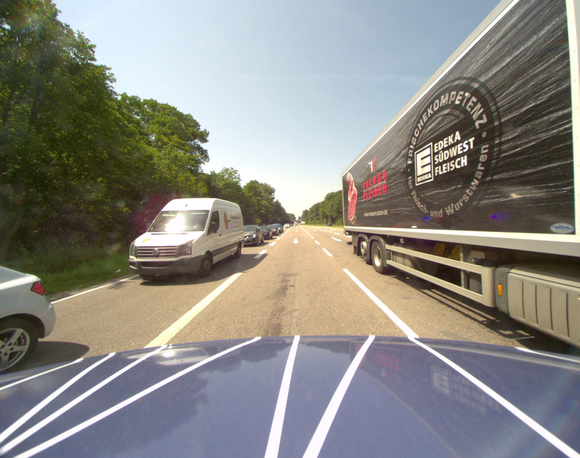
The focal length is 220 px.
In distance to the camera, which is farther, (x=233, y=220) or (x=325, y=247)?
(x=325, y=247)

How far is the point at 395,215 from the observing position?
481cm

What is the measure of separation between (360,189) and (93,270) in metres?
9.69

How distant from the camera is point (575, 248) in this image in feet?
5.63

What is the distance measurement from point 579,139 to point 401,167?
111 inches

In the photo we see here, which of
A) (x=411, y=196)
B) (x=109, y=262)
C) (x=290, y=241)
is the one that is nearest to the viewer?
(x=411, y=196)

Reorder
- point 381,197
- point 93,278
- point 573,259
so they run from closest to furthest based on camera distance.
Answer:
point 573,259, point 381,197, point 93,278

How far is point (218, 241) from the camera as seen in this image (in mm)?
7828

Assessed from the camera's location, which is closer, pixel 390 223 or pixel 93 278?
pixel 390 223

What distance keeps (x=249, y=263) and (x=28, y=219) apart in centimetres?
1197

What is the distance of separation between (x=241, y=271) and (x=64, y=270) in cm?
598

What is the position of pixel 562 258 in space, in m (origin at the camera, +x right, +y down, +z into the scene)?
(2.32, 0.25, 1.80)

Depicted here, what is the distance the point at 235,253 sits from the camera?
9.87 meters

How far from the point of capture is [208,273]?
6966 mm

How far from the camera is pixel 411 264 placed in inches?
180

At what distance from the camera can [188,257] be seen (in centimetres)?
604

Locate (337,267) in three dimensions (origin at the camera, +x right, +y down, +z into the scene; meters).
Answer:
(1.80, 1.41, 8.11)

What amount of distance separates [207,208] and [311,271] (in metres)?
4.14

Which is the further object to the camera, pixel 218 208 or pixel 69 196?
pixel 69 196

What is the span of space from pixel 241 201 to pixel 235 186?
12.9ft

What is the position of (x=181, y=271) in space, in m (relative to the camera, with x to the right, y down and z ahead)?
(-2.83, 1.13, 5.96)

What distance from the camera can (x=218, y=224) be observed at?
7916 mm

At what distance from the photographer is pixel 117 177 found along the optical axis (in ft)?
50.7
